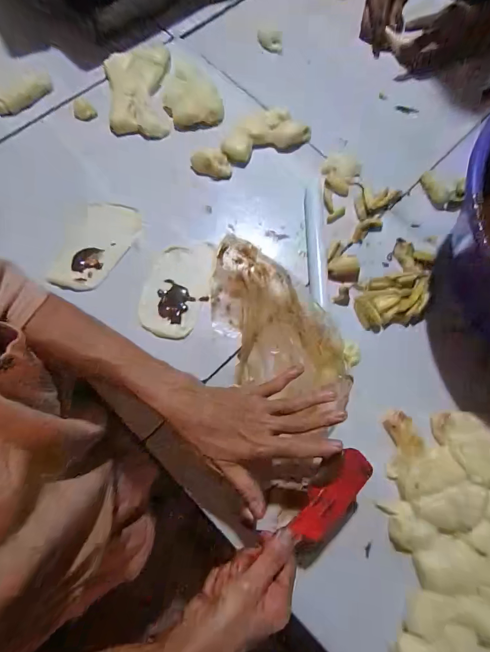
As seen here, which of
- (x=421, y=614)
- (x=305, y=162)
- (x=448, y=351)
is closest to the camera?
(x=421, y=614)

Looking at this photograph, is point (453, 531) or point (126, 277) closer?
point (453, 531)

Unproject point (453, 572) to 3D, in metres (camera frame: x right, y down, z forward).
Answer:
(0.241, 0.284, 0.359)

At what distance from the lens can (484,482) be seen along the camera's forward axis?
1.209 feet

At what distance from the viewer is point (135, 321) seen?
47.0cm

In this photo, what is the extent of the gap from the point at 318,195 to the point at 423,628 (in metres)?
0.59

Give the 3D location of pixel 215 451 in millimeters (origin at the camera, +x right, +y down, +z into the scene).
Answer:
(-28, 124, 328)

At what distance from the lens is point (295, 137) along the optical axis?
21.85 inches

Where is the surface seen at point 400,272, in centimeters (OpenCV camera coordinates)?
(22.9, -7.8, 47.1)

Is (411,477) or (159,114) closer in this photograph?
(411,477)

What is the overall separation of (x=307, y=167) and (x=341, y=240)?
145 millimetres

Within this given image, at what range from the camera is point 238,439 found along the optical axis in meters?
0.33

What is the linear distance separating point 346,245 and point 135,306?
0.33 m

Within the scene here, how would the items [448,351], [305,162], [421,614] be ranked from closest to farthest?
[421,614] < [448,351] < [305,162]

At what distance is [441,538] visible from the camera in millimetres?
370

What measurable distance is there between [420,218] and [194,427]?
0.46 m

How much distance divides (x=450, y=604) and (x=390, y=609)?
2.65 inches

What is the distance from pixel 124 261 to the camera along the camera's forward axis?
1.609 feet

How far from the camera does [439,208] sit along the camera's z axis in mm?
512

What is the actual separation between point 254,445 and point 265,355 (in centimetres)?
14.2

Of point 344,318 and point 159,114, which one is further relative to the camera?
point 159,114

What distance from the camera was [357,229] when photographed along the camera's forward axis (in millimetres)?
508

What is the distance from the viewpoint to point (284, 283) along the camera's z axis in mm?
444
